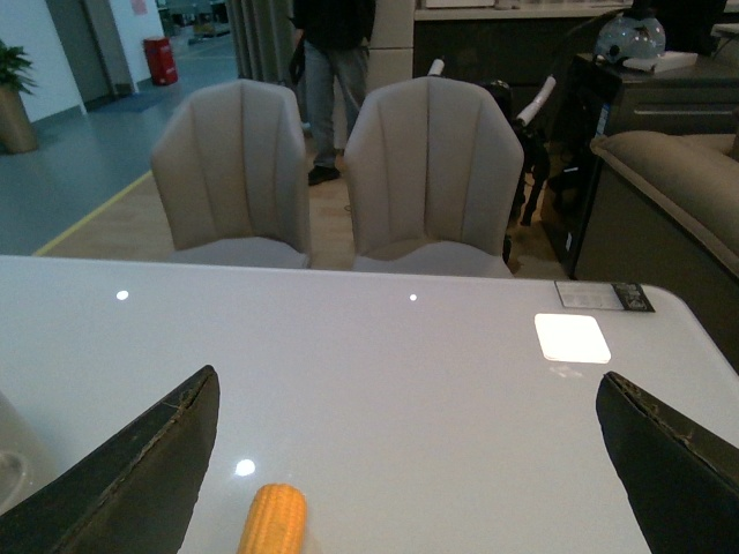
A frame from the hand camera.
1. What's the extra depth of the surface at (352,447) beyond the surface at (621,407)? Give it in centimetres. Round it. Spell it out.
Forty-one centimetres.
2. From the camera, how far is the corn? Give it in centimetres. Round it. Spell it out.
Thirty-seven centimetres.
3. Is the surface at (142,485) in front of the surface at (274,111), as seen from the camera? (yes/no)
Yes.
